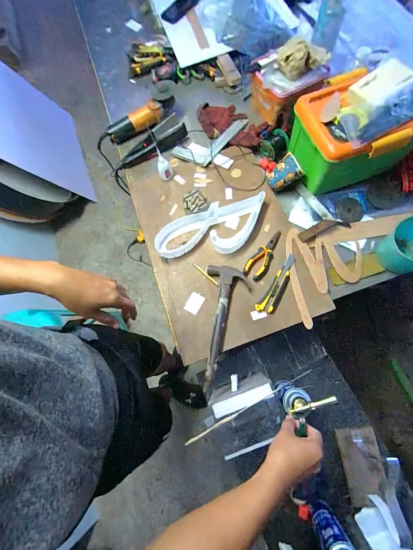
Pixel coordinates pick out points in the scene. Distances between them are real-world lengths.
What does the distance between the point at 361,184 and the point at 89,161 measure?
1757 millimetres

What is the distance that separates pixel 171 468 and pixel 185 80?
1722mm

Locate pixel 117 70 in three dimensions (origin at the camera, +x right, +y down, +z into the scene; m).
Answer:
(-0.373, -0.855, 1.017)

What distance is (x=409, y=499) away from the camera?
65.4cm

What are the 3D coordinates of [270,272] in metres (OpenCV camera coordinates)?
(0.175, -0.007, 0.662)

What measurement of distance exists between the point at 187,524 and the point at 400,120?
85.9 cm

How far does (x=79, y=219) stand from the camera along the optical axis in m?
1.61

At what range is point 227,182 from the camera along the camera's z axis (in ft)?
2.55

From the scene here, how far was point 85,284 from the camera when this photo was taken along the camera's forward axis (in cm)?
39.9

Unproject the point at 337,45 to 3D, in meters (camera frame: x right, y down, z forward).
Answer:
(0.512, -0.900, 0.955)

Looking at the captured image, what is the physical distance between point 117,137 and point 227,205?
0.52 metres

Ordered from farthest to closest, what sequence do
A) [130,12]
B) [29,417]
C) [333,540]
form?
1. [130,12]
2. [333,540]
3. [29,417]

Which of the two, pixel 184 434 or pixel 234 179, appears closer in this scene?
pixel 234 179

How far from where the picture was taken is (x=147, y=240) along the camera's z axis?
29.59 inches

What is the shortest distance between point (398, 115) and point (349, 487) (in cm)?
94.5

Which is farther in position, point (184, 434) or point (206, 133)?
point (184, 434)

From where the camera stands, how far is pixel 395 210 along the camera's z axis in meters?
0.71

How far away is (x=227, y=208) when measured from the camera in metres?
0.71

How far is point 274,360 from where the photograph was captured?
777 mm

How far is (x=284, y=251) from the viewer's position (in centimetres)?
67.3

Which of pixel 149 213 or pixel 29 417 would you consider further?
pixel 149 213

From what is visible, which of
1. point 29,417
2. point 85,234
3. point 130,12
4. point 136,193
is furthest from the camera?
point 85,234

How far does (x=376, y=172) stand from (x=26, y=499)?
959mm
